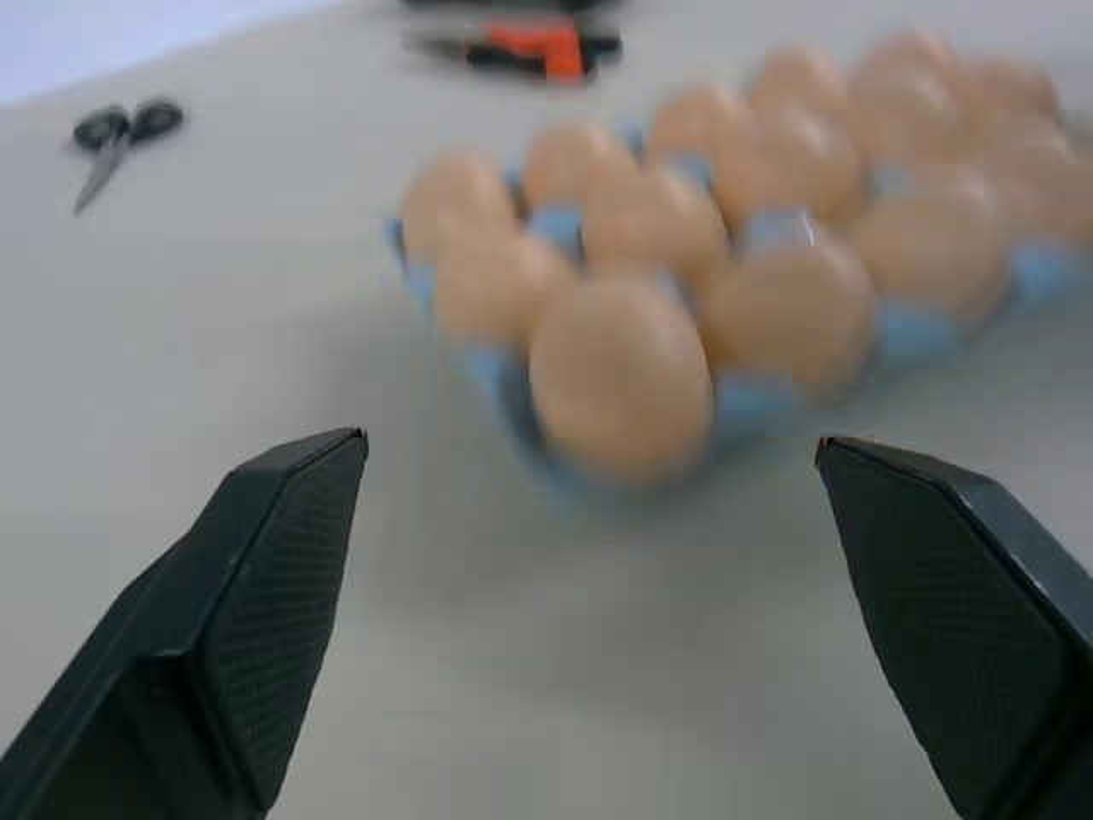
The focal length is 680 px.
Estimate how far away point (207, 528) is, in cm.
6.6
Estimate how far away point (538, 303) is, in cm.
16.2
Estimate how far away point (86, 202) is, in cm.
35.4
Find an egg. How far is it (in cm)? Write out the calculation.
Pixel: (620, 371)
Edges: (532, 385), (709, 379)
Apparent size = √((709 - 532)² + (385 - 379)²) = 177 px
True size ≈ 3.8 cm
Distance = focal length · true size / apparent size = 680 · 3.8 / 177 = 14.6 cm
